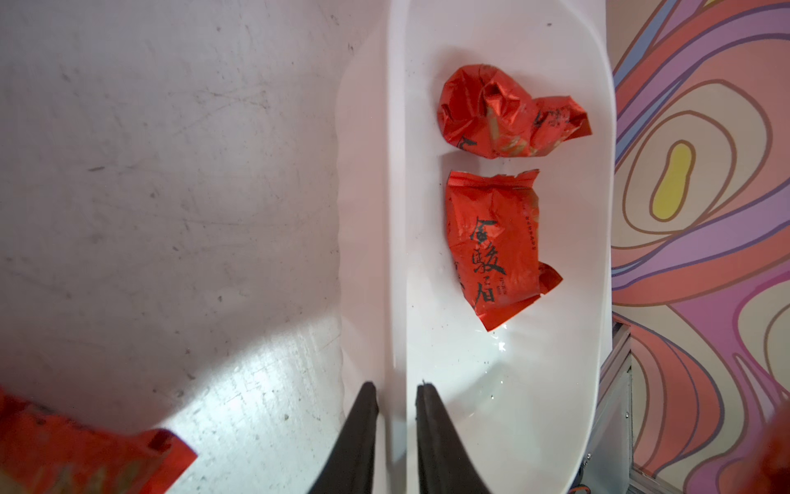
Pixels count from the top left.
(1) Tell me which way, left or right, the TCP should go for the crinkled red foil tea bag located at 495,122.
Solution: right
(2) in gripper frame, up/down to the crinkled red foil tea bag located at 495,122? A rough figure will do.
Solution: 8 cm up
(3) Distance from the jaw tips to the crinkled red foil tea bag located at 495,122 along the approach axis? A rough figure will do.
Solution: 9 cm
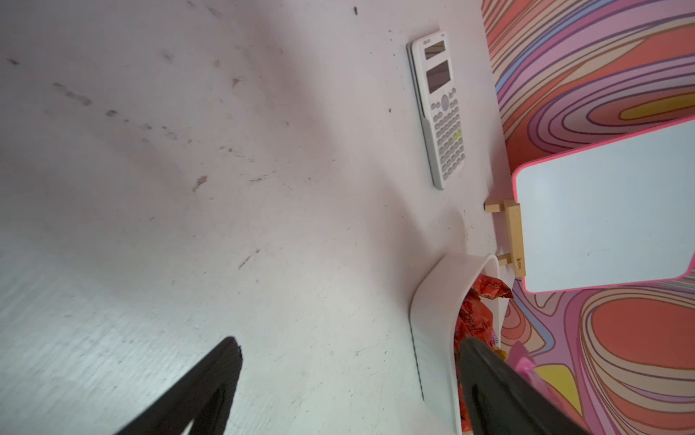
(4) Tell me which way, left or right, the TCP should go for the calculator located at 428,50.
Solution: right
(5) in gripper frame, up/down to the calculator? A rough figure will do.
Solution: 12 cm up
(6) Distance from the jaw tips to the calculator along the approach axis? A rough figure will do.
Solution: 26 cm
